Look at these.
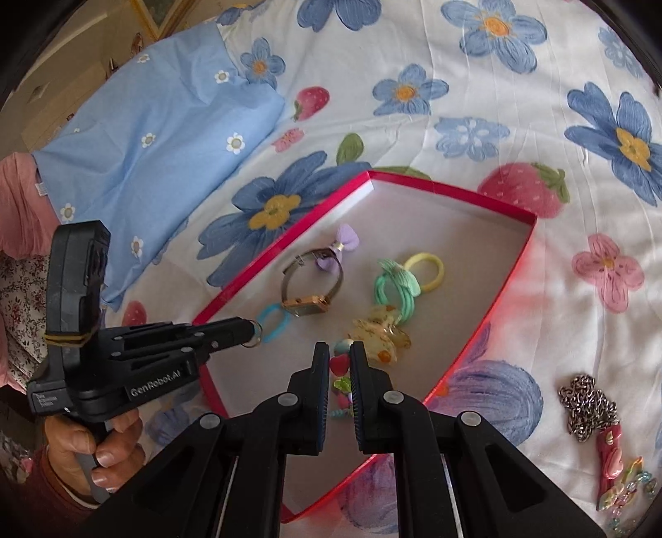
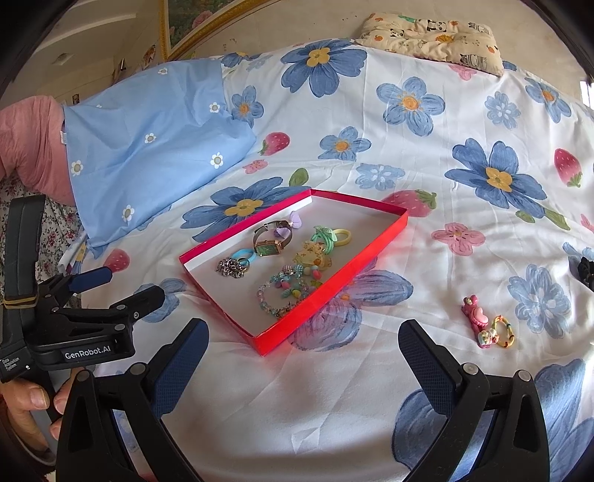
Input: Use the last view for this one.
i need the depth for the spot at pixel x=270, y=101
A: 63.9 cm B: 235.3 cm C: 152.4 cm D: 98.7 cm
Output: A
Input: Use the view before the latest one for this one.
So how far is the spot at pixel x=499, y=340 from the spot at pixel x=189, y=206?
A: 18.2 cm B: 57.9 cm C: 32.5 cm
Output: B
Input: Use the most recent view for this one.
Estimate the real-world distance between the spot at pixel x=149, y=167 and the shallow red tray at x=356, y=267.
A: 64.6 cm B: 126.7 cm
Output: A
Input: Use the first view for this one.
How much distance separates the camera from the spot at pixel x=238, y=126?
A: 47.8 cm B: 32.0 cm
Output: A
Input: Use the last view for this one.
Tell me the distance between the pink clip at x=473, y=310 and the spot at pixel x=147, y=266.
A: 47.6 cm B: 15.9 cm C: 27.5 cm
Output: A
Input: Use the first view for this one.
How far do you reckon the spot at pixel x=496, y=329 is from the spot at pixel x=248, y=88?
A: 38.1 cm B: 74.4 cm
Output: B
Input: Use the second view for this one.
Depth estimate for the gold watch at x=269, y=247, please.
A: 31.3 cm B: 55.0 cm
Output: A
